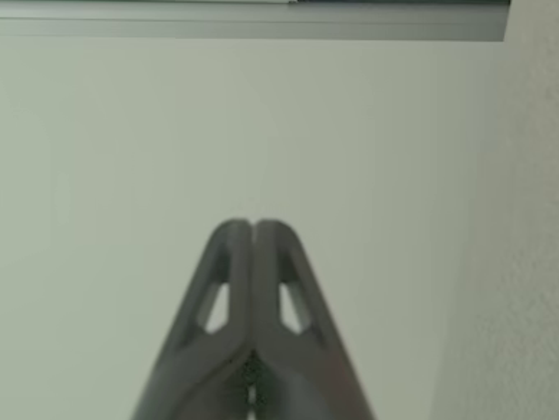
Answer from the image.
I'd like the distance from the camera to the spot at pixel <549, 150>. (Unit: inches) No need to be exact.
13 inches
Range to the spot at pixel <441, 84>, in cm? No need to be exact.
78 centimeters
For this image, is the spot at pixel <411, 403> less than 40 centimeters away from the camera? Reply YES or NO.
NO
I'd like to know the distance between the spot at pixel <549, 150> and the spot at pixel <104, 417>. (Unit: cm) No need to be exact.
90 centimeters
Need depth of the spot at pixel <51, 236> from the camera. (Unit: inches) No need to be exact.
35 inches
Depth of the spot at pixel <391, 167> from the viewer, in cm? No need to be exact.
84 centimeters
